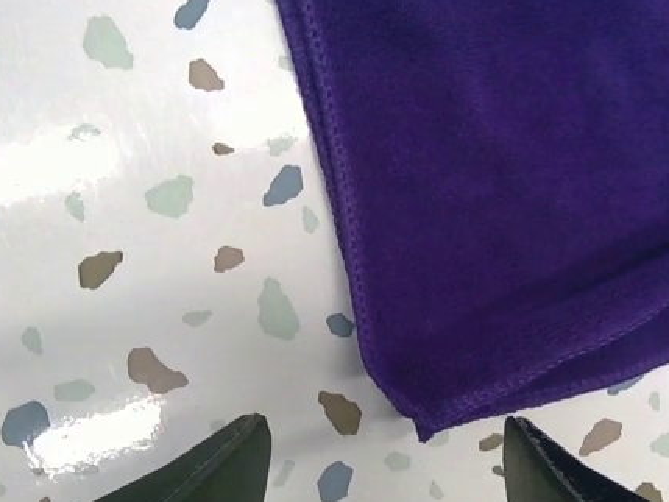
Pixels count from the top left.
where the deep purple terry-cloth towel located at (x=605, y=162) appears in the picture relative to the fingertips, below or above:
above
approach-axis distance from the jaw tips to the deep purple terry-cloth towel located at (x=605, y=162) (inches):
4
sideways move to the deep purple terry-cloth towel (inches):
right 3
